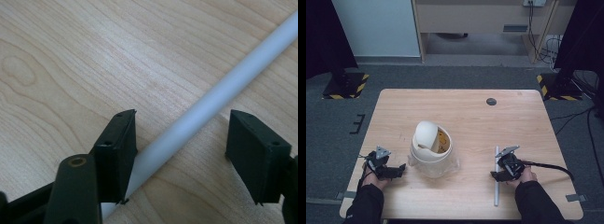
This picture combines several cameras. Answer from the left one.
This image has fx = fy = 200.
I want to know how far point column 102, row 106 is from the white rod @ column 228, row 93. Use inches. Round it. Approximately 3 in.
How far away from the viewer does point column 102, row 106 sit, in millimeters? Approximately 119 mm.
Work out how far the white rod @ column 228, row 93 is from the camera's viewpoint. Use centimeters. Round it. Approximately 11 cm.
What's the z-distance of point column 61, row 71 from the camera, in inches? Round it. Approximately 5 in.
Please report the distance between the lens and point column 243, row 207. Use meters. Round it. Approximately 0.10 m.
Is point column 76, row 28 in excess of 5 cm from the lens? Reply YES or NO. YES.
